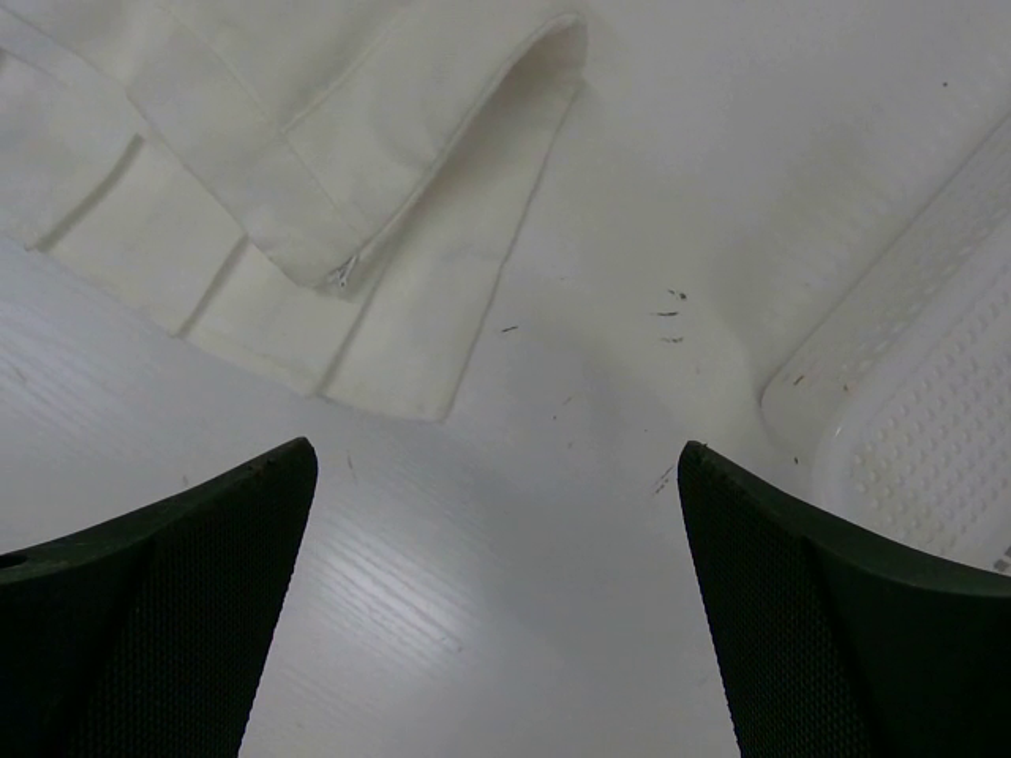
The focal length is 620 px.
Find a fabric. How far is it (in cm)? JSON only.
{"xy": [307, 193], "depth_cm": 22.5}
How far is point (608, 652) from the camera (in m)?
0.344
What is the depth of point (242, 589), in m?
0.110
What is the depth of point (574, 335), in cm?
30.0
